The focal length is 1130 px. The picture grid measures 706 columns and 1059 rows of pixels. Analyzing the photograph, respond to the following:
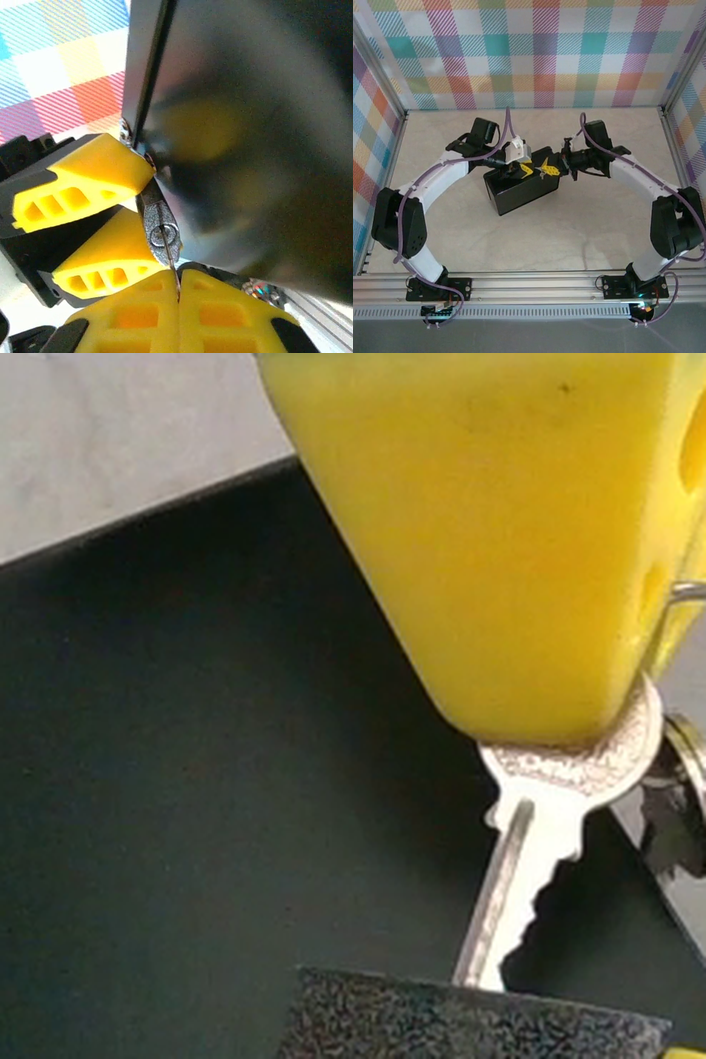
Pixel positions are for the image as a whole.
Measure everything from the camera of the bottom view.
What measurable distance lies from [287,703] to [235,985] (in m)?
0.03

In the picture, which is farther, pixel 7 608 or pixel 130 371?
pixel 130 371

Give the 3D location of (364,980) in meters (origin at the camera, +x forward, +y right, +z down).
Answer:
(0.088, 0.001, 0.022)

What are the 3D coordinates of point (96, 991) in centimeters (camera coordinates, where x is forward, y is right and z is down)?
(11.7, -2.6, 2.9)

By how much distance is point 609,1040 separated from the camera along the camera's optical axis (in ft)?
0.27

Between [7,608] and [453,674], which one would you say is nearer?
[453,674]

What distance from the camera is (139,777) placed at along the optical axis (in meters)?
0.13

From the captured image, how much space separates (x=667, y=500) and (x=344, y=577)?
5.6 centimetres

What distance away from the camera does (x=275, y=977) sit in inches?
4.54

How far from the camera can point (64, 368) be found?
43.9 cm

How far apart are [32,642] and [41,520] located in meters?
0.27

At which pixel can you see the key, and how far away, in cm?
(516, 882), 9.9 cm

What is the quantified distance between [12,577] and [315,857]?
0.06 metres

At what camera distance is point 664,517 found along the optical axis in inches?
3.51

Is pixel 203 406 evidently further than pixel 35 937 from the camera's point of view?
Yes

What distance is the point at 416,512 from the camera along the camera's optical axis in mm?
91

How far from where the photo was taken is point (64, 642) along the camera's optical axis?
5.51 inches

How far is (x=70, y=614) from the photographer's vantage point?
0.14 m
